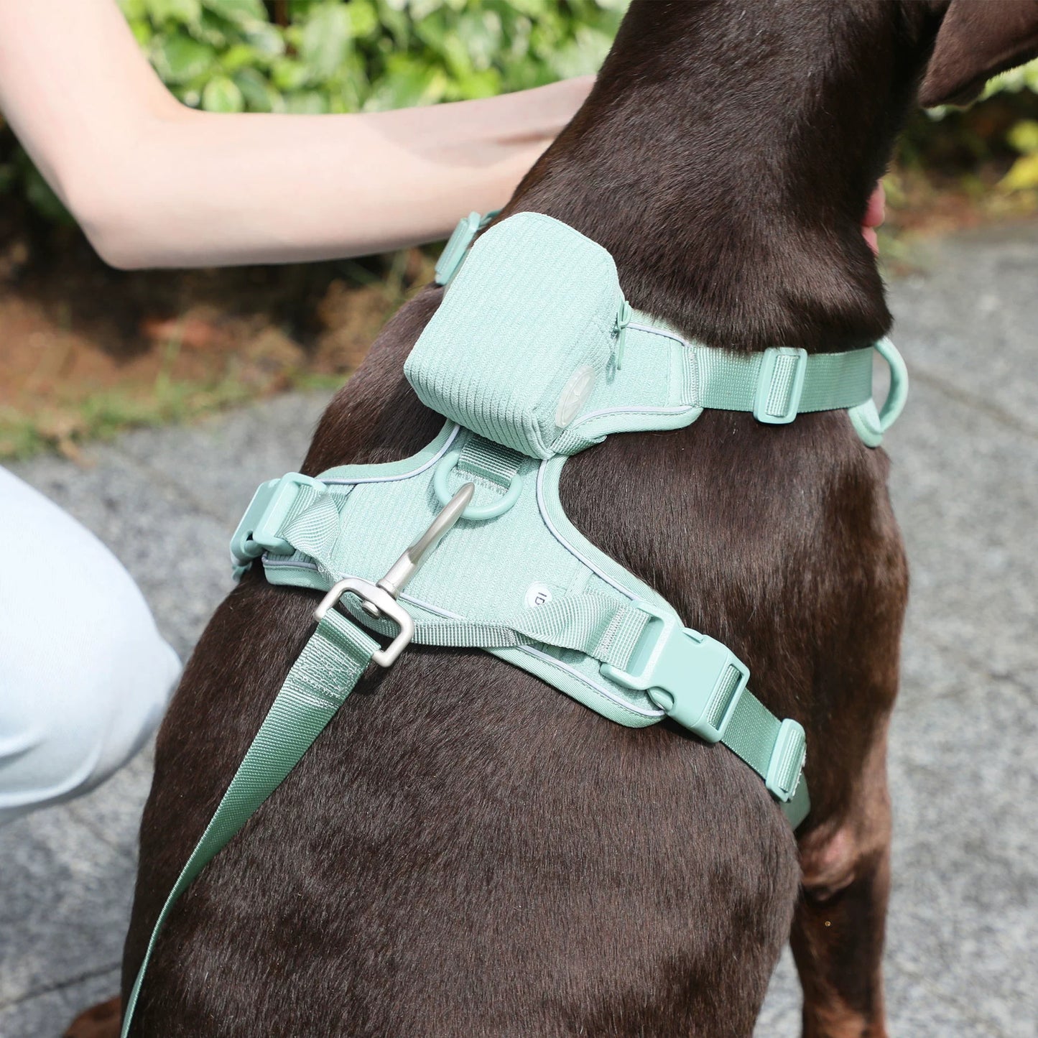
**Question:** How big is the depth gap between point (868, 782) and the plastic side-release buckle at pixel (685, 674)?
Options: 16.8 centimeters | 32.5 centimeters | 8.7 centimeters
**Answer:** 16.8 centimeters

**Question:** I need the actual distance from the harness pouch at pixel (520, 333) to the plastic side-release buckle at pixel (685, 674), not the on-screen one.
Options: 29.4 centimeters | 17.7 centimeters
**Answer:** 17.7 centimeters

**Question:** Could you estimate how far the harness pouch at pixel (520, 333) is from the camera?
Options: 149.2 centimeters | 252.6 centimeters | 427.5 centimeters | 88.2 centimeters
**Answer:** 88.2 centimeters

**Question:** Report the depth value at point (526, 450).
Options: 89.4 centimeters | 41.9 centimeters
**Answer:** 89.4 centimeters

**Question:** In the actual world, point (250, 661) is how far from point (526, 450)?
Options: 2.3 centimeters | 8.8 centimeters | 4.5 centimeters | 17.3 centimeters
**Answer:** 17.3 centimeters

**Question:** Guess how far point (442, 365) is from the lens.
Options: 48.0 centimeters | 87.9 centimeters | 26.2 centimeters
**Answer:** 87.9 centimeters

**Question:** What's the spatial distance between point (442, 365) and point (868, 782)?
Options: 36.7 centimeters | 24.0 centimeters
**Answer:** 36.7 centimeters

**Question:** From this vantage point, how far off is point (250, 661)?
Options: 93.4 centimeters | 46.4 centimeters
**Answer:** 93.4 centimeters

